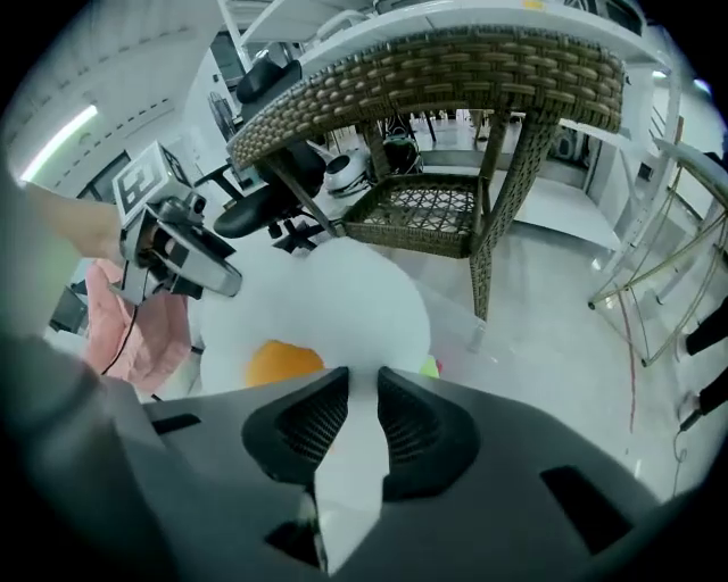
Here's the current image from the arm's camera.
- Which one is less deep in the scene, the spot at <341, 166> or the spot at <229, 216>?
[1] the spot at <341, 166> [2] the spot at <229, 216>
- 2
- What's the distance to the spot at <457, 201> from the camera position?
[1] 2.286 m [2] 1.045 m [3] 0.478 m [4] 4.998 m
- 3
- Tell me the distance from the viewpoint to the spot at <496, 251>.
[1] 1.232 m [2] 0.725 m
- 2
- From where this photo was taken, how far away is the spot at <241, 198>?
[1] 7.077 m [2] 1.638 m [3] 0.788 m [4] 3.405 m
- 3
